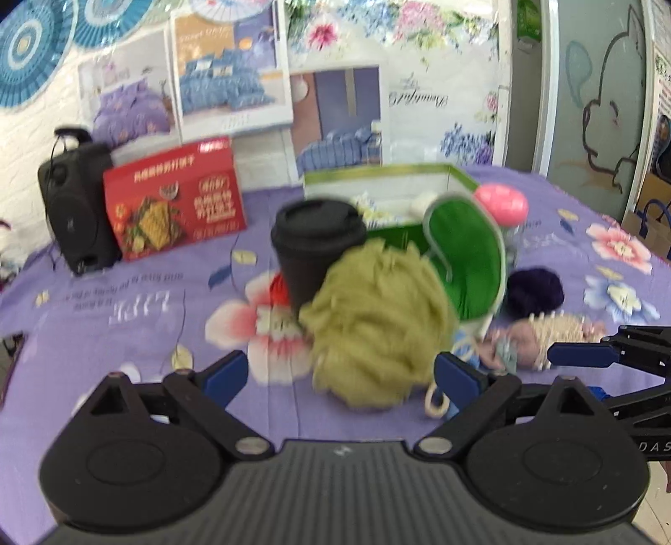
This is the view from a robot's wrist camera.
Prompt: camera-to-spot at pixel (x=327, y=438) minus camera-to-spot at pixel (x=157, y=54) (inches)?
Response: -6.1 in.

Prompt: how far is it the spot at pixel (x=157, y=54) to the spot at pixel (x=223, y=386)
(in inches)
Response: 23.4 in.

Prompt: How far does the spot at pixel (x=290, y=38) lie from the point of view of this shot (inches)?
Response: 17.3 in.

